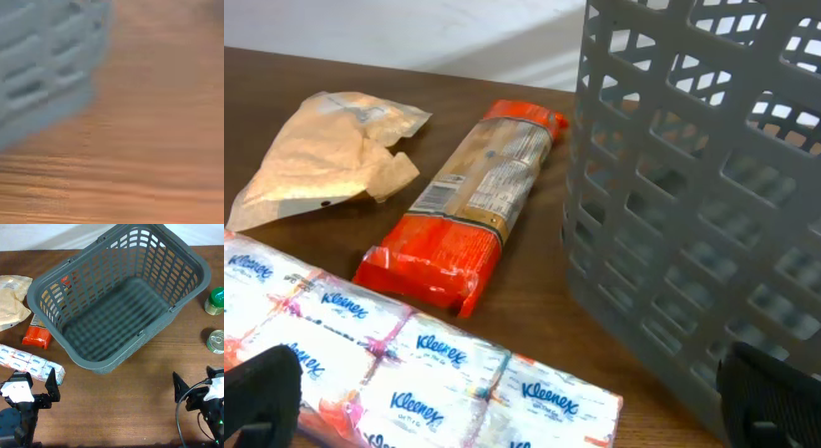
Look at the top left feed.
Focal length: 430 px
Q1. Looking at this photo, is the spot at pixel column 168, row 210 or the spot at pixel column 136, row 27 farther from where the picture was taken?
(A) the spot at pixel column 136, row 27 (B) the spot at pixel column 168, row 210
A1. (A)

Q2. What's the camera-distance offset of the spot at pixel column 104, row 106 beyond the spot at pixel column 20, row 207?
(A) 6.6 centimetres (B) 14.4 centimetres
A2. (A)

Q3. I'd like the distance from the camera to the spot at pixel column 47, row 217.
(A) 9.4 centimetres (B) 27.1 centimetres (C) 15.9 centimetres (D) 46.1 centimetres
A3. (B)

Q4. If you measured straight from the spot at pixel column 52, row 205 to the spot at pixel column 104, row 106 with a ruler, what would you get?
(A) 17.4 centimetres (B) 9.8 centimetres
A4. (B)

Q5. What's the camera's distance to the spot at pixel column 49, row 211?
(A) 14.1 centimetres (B) 27.4 centimetres
A5. (B)

Q6. Work out how far the spot at pixel column 52, row 205 is from the camera's viewpoint.
(A) 46.5 centimetres (B) 27.8 centimetres (C) 78.0 centimetres (D) 130.6 centimetres
A6. (B)

Q7. How long would a straight line from the spot at pixel column 20, row 207 to the spot at pixel column 47, row 217 be?
(A) 2.0 centimetres (B) 0.5 centimetres (C) 1.0 centimetres
A7. (A)

